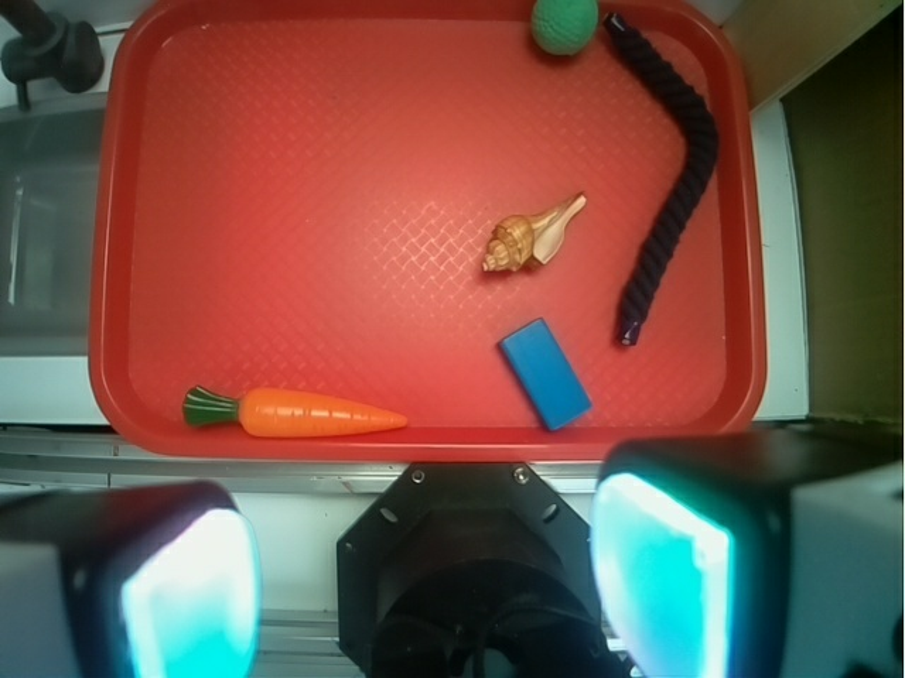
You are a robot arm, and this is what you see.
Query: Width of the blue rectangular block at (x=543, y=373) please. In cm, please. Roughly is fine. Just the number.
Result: 3
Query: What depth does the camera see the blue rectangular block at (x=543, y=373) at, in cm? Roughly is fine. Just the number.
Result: 28
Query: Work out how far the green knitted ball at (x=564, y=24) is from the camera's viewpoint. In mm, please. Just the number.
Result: 270
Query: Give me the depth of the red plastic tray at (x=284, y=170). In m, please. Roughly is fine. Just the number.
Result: 0.29
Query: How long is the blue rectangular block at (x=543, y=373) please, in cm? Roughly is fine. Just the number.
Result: 6
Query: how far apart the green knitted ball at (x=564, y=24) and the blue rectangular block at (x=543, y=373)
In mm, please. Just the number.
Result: 212
